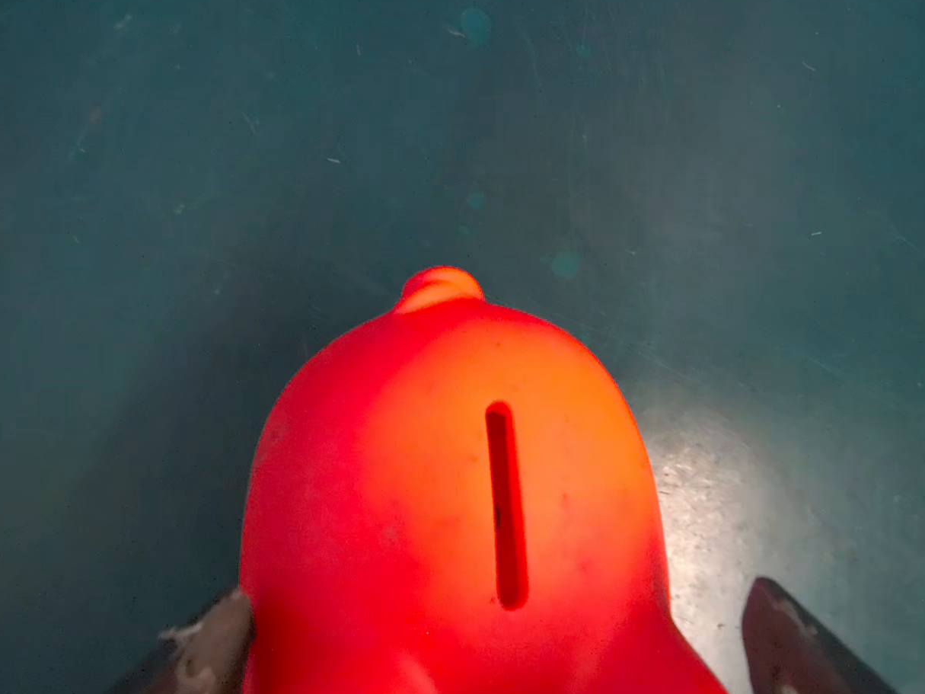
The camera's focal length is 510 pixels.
Give the two-axis move, ignoring depth, that centers the gripper on the red piggy bank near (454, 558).
7 mm left and 11 mm up, roughly.

